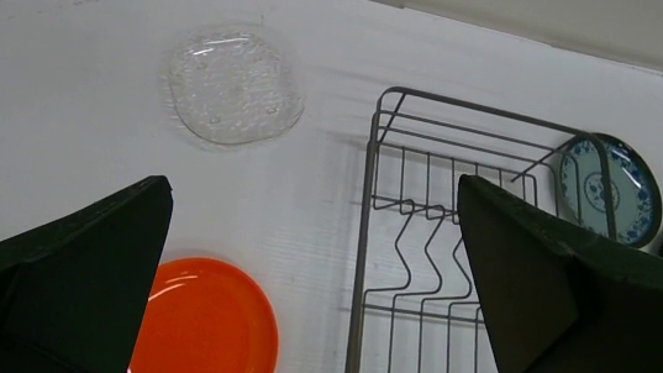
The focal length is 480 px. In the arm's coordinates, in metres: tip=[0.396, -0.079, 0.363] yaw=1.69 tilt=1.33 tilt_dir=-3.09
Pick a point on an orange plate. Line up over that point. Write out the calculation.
Orange plate: pixel (204, 360)
Going straight down, the gripper lands at: (228, 297)
Gap right in the image ~ -0.017 m
Gap up in the image ~ -0.052 m
Image right, in the arm's axes = (cos(yaw), sin(yaw)) = (cos(1.69), sin(1.69)) = (-0.119, 0.993)
Image up, in the arm's axes = (-sin(yaw), cos(yaw)) = (-0.993, -0.119)
Move = gap right * image right + gap up * image up = -0.017 * (-0.119, 0.993) + (-0.052) * (-0.993, -0.119) = (0.054, -0.011) m
New position = tip + move = (0.396, -0.079) + (0.054, -0.011) = (0.450, -0.090) m
Length of the move = sqrt(0.054**2 + (-0.011)**2) = 0.055 m
Lined up already (within 0.02 m)? 0.055 >= 0.02, so no
